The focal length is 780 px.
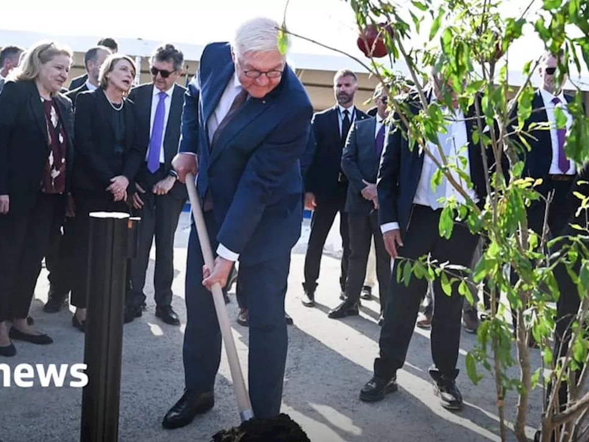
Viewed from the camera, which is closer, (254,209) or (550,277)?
(550,277)

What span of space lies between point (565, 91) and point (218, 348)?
3.61m

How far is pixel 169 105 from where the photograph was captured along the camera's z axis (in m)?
6.30

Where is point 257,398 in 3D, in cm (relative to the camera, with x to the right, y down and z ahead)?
(-18, 88, 384)

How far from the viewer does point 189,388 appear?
408 centimetres

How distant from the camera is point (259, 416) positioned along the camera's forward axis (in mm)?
3706

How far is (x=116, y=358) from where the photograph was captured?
3.06 m

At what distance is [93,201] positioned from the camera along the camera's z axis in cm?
579

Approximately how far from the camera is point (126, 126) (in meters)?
5.98

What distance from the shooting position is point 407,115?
239 centimetres

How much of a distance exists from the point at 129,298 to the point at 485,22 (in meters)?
4.50

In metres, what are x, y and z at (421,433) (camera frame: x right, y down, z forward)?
(0.67, 1.12, 4.12)

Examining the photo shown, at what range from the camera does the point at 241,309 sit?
6.22 metres

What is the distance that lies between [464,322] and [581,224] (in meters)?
1.87

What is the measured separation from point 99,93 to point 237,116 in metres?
2.50

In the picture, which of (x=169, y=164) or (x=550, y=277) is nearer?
(x=550, y=277)

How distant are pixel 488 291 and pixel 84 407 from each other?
1.64 m

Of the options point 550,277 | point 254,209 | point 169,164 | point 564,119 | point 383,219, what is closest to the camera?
point 564,119

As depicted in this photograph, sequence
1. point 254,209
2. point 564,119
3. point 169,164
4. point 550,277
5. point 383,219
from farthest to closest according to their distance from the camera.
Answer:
1. point 169,164
2. point 383,219
3. point 254,209
4. point 550,277
5. point 564,119

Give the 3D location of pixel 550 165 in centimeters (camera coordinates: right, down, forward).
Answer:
(182, -40, 558)

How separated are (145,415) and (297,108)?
1812 mm

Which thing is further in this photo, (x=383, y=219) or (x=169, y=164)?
(x=169, y=164)

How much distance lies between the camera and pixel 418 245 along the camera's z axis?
14.7ft
